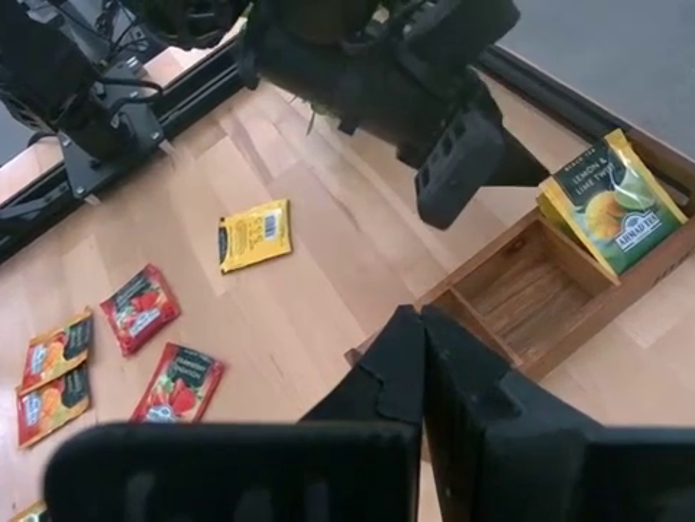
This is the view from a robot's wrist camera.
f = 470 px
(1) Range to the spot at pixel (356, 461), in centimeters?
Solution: 3.5 cm
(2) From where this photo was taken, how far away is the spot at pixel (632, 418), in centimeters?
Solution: 27.7 cm
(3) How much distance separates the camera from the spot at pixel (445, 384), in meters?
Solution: 0.078 m
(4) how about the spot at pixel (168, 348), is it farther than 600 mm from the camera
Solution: nope
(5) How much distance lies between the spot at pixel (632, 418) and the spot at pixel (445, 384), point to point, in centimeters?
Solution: 26.5 cm
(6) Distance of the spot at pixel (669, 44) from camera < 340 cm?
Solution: yep
